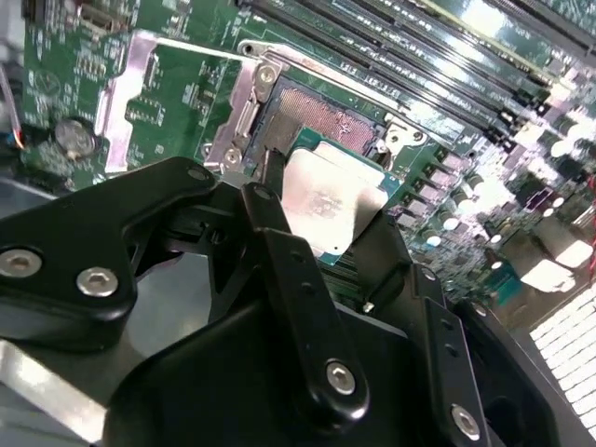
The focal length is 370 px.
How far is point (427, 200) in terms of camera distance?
208 millimetres

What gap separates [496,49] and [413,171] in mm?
67

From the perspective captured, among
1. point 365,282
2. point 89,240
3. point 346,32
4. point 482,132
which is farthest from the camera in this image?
point 482,132

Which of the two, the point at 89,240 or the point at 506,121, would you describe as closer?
the point at 89,240

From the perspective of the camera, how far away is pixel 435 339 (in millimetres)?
84

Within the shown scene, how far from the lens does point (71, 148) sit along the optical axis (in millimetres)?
193

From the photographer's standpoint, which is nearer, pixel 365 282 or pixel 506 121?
pixel 365 282

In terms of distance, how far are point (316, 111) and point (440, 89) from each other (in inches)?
2.36

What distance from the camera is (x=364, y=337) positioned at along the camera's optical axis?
8.4 centimetres

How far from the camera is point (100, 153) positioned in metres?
0.201

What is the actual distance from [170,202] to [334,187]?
0.232ft

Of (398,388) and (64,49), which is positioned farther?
(64,49)

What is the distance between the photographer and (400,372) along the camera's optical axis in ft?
0.259

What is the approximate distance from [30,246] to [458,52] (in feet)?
0.575

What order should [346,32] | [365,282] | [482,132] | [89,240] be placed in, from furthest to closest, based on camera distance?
[482,132] > [346,32] > [365,282] > [89,240]

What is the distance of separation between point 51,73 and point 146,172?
5.14 inches

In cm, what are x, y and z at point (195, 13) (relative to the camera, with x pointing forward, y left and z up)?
(16.1, 4.5, 9.1)

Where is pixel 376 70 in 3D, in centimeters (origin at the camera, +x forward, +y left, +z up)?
(16.9, -3.7, 7.0)

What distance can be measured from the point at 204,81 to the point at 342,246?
0.337 feet

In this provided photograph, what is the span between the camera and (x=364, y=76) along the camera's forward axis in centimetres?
17.2

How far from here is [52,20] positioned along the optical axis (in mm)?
164

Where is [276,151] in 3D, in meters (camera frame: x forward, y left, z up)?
(0.145, 0.008, 0.027)

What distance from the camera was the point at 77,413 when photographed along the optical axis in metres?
0.056
